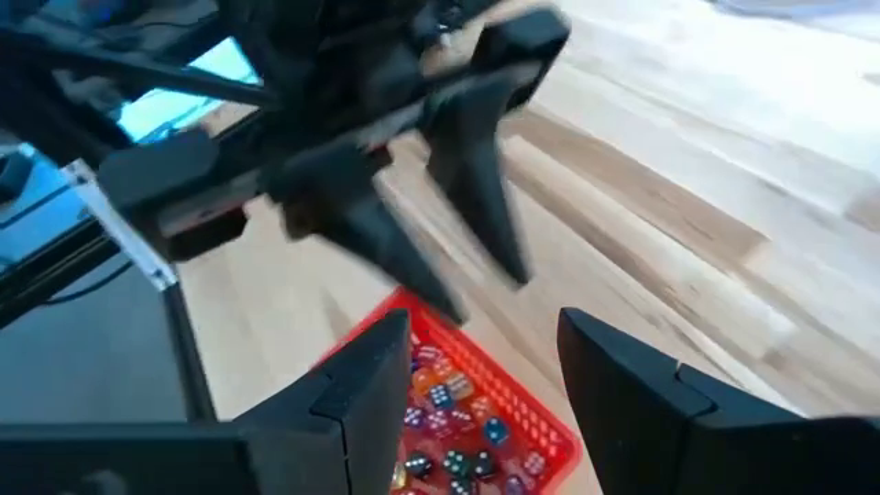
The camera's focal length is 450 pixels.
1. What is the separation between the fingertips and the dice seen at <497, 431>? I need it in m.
0.198 metres
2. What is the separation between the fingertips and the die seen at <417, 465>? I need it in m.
0.214 metres
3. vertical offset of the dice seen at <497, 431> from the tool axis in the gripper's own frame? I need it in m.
0.151 metres down
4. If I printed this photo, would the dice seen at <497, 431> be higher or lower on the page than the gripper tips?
lower
